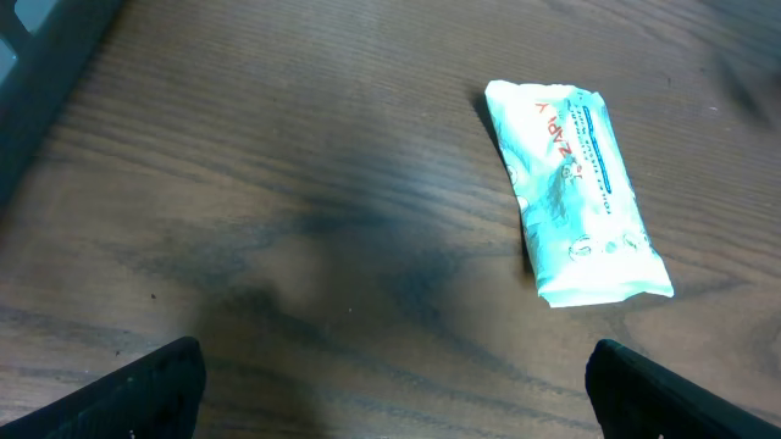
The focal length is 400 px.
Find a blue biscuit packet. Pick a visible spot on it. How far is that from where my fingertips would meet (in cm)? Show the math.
Where the fingertips would meet: at (388, 360), depth ≈ 9.5 cm
Blue biscuit packet: at (598, 264), depth ≈ 18.1 cm
Forward = object depth - fingertip depth = 18.1 - 9.5 = 8.6 cm
Right of the fingertips ≈ 9.5 cm
Down from the fingertips ≈ -1.4 cm
Distance = √(forward² + right² + down²) = √(8.6² + 9.5² + (-1.4)²) = 12.9 cm
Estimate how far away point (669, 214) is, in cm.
24.2
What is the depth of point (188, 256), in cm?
17.1
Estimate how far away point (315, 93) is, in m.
0.211
